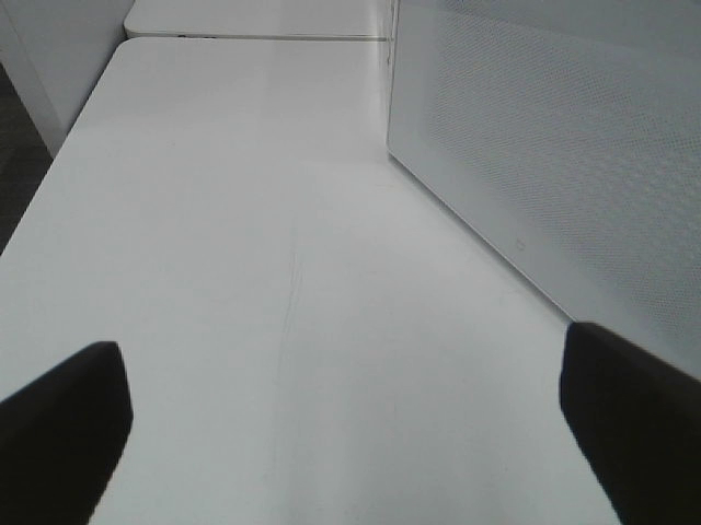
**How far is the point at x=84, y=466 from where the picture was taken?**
102 mm.

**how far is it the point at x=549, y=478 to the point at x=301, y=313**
208 mm.

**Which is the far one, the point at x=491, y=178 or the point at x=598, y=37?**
The point at x=491, y=178.

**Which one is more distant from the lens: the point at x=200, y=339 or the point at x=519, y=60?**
The point at x=200, y=339.

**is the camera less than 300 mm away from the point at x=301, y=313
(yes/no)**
No.

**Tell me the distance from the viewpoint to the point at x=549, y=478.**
352 mm.

